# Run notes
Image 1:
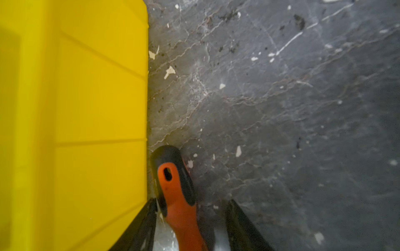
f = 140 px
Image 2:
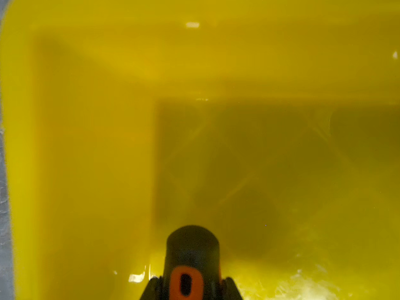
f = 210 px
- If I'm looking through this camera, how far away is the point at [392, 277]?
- The point at [392, 277] sits about 9.6 cm away.
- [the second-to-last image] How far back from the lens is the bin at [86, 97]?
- Approximately 7.1 cm.
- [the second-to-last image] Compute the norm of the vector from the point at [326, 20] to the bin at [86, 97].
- approx 14.2 cm
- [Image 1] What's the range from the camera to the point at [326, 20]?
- It's roughly 8.4 cm from the lens.
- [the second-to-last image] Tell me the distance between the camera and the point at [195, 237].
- Looks like 9.0 cm.
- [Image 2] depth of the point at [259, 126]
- About 10.7 cm from the camera.
